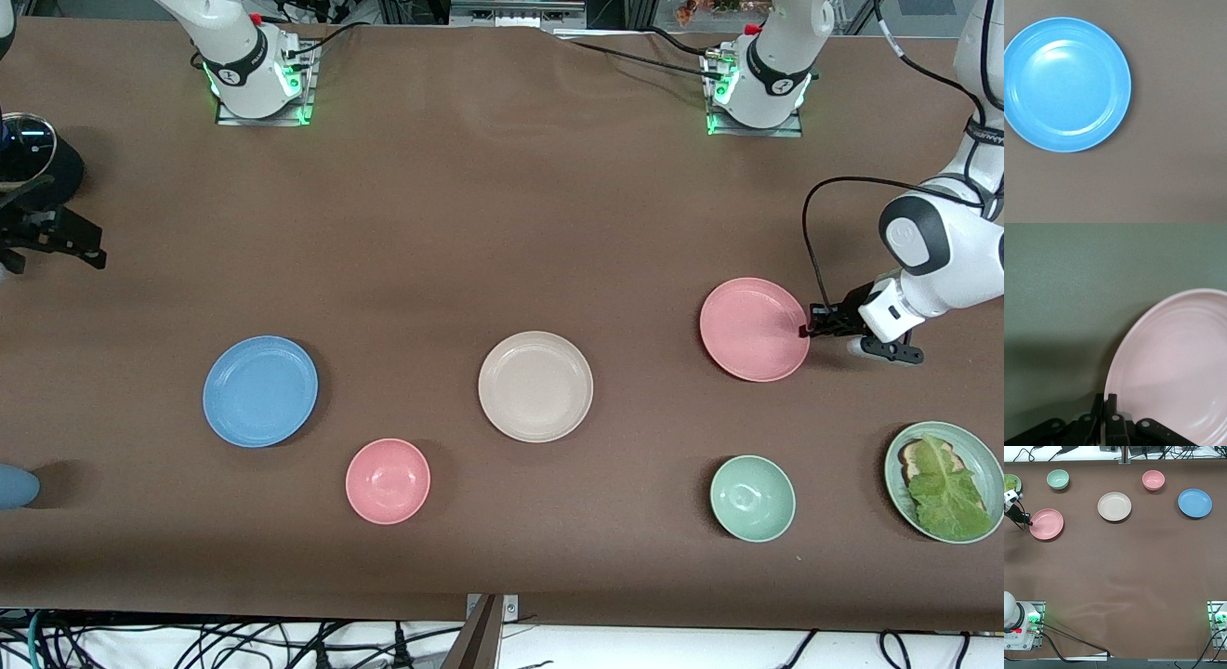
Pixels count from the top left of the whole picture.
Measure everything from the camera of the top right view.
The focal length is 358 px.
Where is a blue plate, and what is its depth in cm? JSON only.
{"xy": [1064, 83], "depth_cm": 54.2}
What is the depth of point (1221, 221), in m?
0.573
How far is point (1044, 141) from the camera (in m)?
0.546
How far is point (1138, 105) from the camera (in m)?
0.550
